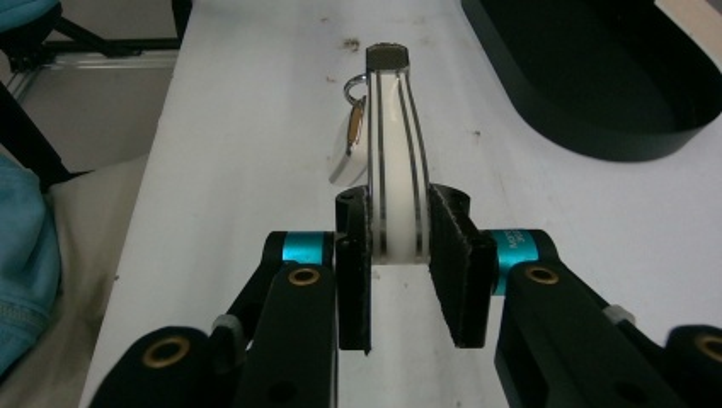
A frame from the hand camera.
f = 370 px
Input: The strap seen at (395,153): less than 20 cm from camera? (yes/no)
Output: yes
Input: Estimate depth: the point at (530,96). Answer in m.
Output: 0.286 m
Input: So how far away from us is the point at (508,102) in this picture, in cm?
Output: 31.5 cm
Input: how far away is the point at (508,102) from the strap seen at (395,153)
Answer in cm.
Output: 26.1 cm
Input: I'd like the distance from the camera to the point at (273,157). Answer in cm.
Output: 28.4 cm
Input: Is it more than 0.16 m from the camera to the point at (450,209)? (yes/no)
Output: no
